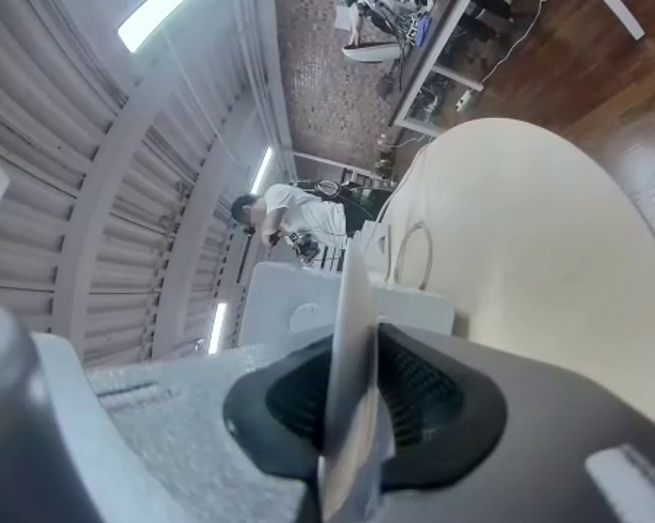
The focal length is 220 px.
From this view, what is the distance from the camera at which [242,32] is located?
1.611 meters

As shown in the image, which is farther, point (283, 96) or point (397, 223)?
point (283, 96)

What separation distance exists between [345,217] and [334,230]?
103mm

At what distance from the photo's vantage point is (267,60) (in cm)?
232.0

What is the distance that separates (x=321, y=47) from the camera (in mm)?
1987

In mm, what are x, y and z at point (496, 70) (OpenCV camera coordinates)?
(1119, -1279, 866)

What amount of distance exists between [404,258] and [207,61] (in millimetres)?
3048

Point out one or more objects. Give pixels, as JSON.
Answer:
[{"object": "plate", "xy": [352, 319]}]

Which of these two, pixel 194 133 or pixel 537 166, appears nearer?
pixel 537 166

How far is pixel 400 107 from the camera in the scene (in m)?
0.860

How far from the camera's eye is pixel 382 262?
57.5cm

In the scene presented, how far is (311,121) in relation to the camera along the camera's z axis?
3.497m

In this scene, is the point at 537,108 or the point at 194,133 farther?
the point at 194,133

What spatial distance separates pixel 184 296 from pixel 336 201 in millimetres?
2364

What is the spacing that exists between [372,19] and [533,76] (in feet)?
6.099

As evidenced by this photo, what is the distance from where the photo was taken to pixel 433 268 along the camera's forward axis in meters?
0.341

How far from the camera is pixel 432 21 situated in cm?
46.3

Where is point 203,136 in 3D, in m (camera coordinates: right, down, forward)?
(-1.666, -1.523, 2.446)
